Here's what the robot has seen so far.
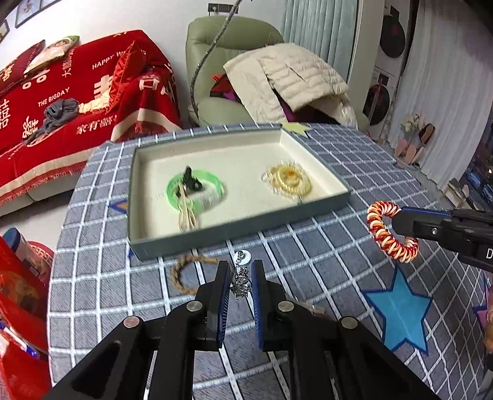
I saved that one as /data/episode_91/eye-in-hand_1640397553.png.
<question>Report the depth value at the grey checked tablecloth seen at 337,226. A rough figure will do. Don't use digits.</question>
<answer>Twenty-six centimetres</answer>
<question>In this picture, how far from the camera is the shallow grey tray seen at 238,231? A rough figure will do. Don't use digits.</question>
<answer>Twenty-two centimetres</answer>
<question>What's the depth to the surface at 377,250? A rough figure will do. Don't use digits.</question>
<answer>Twenty-three centimetres</answer>
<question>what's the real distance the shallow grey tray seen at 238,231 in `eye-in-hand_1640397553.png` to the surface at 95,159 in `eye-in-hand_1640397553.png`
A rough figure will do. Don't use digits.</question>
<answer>Thirty-five centimetres</answer>
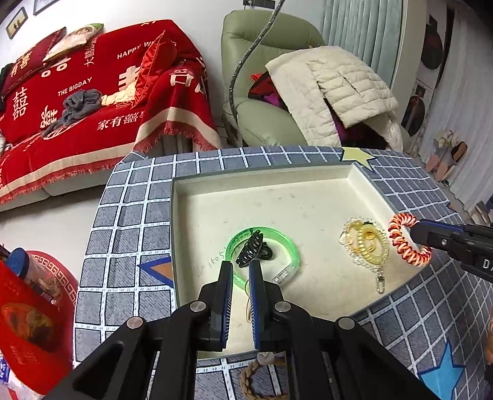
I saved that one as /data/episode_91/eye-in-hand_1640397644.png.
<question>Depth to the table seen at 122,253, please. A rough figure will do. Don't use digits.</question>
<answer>Twenty centimetres</answer>
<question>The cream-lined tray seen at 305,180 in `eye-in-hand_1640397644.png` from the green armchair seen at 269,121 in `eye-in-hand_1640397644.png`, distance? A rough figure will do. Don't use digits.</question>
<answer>Thirty-nine centimetres</answer>
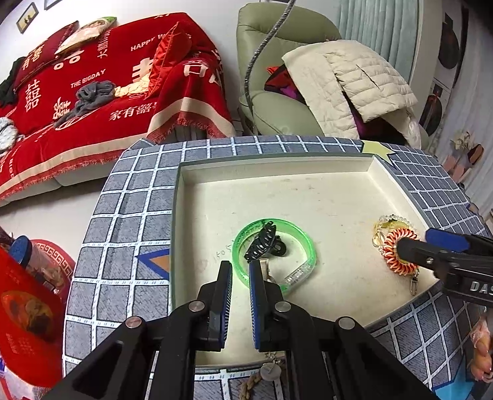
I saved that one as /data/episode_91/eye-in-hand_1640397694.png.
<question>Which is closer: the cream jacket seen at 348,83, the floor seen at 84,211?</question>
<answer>The cream jacket</answer>
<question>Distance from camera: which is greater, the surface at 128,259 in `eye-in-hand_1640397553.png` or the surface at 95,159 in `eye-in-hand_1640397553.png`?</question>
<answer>The surface at 95,159 in `eye-in-hand_1640397553.png`</answer>
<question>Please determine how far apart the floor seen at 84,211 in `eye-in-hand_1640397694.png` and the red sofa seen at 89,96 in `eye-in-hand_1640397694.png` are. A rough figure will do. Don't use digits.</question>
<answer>Sixty-six centimetres</answer>
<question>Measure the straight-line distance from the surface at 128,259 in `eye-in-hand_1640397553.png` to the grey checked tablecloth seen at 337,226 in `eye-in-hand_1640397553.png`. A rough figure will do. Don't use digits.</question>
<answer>Twenty-seven centimetres</answer>
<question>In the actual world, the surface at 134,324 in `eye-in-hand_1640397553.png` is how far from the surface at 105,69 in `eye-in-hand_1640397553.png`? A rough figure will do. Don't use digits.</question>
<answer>One hundred fifty-nine centimetres</answer>
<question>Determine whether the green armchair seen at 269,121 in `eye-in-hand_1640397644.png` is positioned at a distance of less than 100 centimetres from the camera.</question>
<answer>Yes</answer>
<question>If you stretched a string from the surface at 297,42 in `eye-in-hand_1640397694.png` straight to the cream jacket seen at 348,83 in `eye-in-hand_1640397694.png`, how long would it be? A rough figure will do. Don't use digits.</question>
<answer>Sixty-eight centimetres</answer>
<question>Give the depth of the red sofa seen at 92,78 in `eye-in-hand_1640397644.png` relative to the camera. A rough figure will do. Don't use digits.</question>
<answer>Eighty-nine centimetres</answer>
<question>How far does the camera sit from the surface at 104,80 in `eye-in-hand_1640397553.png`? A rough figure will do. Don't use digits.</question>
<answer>Ninety-six centimetres</answer>
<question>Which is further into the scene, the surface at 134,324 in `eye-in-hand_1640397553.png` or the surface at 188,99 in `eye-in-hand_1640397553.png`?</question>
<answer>The surface at 188,99 in `eye-in-hand_1640397553.png`</answer>
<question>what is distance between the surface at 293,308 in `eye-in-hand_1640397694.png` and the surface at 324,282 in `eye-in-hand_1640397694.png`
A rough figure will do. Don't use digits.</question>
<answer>Eleven centimetres</answer>
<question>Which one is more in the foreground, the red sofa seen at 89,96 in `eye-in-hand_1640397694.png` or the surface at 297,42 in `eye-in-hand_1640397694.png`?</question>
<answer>The red sofa seen at 89,96 in `eye-in-hand_1640397694.png`</answer>
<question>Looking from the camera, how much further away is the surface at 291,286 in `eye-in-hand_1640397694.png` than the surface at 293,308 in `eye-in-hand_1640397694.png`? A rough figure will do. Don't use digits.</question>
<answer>Nine centimetres</answer>
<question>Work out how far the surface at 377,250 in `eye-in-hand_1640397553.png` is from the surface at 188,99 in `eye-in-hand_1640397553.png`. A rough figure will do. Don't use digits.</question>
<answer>One hundred sixty-three centimetres</answer>
